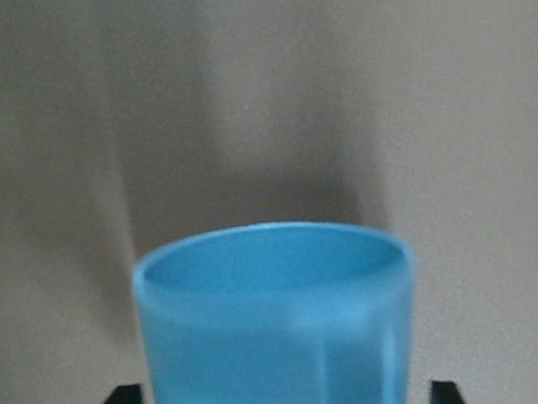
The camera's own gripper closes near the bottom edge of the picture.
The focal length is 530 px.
Give me the fingertip distance to the cup located at (276, 356). I need it in centimetres. Use a full sentence. The cup located at (276, 356) lies roughly 5.3 cm from the fingertips.
